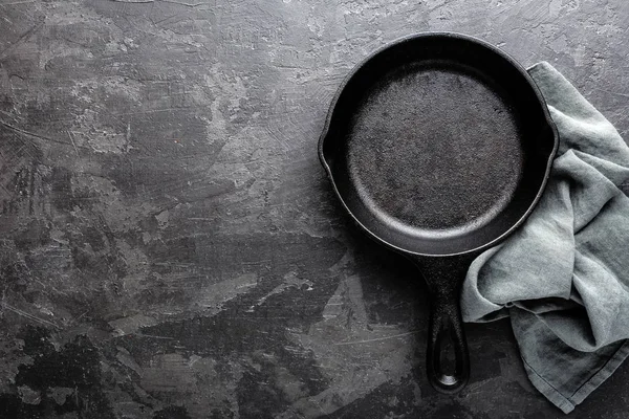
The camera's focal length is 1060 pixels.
how long the cast iron skillet is? Use meters.
Around 0.322 m
How long is the pan handle in reality? Use meters.
Around 0.117 m
Before I do anything, I need to know how wide the cast iron skillet is. Use meters.
Around 0.203 m
